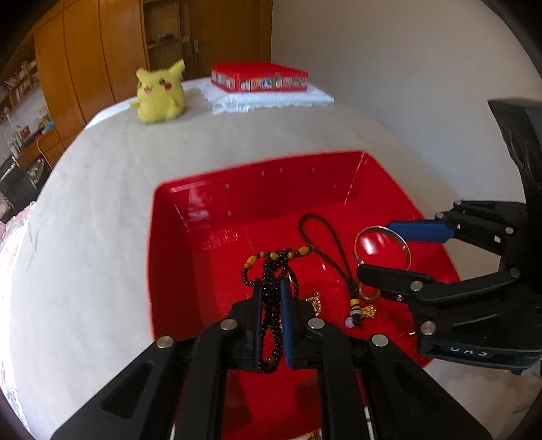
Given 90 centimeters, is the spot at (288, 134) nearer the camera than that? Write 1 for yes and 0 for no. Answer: 1
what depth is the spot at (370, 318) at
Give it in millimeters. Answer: 177 millimeters
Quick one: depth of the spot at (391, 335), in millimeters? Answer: 165 millimeters
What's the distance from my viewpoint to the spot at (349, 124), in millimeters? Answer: 434 millimeters
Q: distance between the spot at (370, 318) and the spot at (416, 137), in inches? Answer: 42.3 inches
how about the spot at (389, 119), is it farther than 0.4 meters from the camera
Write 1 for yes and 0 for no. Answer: 1
